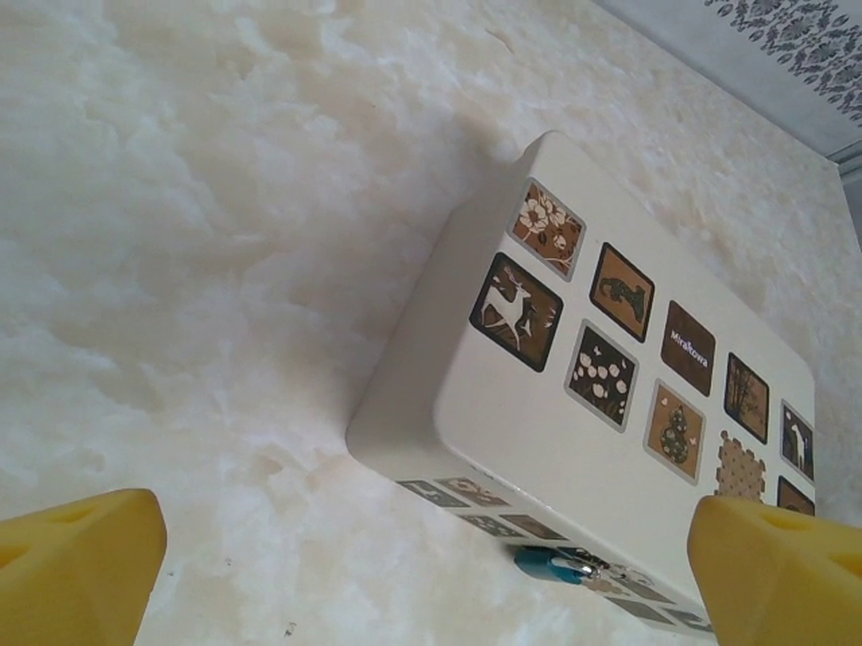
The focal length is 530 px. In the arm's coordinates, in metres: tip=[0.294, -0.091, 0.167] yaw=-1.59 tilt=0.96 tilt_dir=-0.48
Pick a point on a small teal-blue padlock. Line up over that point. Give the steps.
Small teal-blue padlock: at (551, 565)
Going straight down, the gripper lands at: (223, 524)
Gap right in the image ≈ 0.146 m
Gap up in the image ≈ -0.016 m
Image right, in the arm's axes = (cos(yaw), sin(yaw)) = (cos(-1.59), sin(-1.59)) = (-0.019, -1.000)
Image up, in the arm's axes = (-sin(yaw), cos(yaw)) = (1.000, -0.019)
Move = gap right × image right + gap up × image up = 0.146 × (-0.019, -1.000) + (-0.016) × (1.000, -0.019) = (-0.019, -0.146) m
New position = tip + move = (0.294, -0.091) + (-0.019, -0.146) = (0.275, -0.237) m
Length of the move = √((-0.019)² + (-0.146)²) = 0.147 m
Lined up before moving (within 0.02 m)? 0.147 ≥ 0.02, so no
